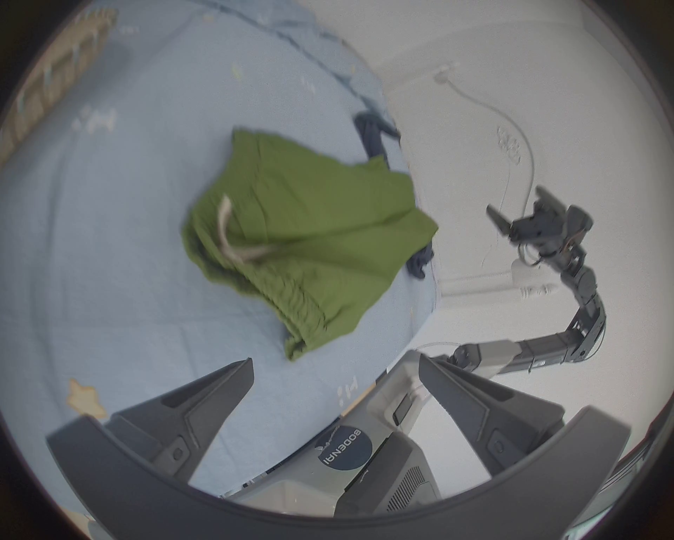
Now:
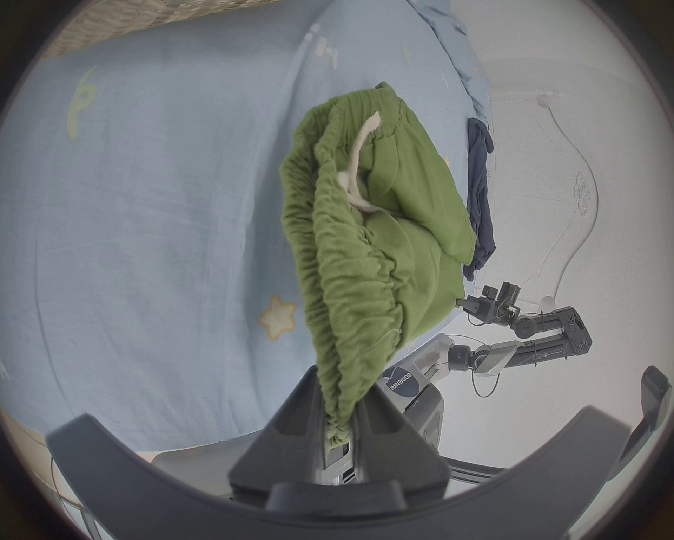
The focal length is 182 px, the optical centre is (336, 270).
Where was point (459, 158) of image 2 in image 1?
[346, 152]
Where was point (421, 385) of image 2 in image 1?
[375, 442]
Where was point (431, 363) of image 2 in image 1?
[402, 394]
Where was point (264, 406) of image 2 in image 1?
out of view
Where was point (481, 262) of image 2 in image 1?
[425, 258]
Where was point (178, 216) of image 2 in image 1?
out of view
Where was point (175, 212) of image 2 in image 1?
out of view
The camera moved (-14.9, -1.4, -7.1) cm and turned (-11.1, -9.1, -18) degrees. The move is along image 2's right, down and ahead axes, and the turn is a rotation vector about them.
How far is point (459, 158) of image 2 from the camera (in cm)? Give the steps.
Match in image 1: (346, 152)
Lens distortion: too large to triangulate
Estimated depth ≈ 37.1 cm
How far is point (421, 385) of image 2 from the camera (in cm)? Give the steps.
Match in image 1: (375, 442)
Lens distortion: too large to triangulate
Estimated depth ≈ 30.3 cm
